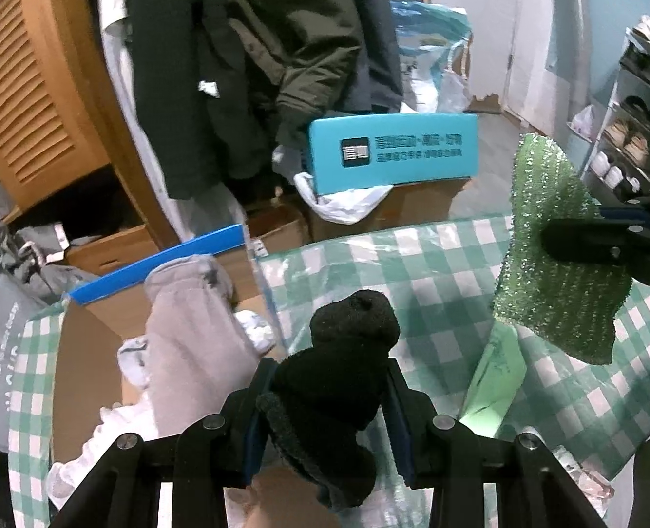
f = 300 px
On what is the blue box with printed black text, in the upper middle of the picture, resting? A brown cardboard box and white plastic
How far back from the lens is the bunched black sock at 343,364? Depth: 3.7 inches.
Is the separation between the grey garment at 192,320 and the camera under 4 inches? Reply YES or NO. NO
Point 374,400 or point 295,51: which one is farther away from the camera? point 295,51
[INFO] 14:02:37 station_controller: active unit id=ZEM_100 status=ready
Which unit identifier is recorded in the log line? ZEM_100
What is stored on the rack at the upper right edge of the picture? Shoes
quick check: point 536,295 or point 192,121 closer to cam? Going with point 536,295.
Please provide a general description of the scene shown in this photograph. A black gripper holds a bunched black fabric item above a table with a green and white checked cover, while another black gripper at the right holds a sparkly green cloth. An open box containing grey and white fabric items stands on the left. Behind the table are hanging dark clothes, a blue box, a wooden louvred cabinet and a rack of shoes.
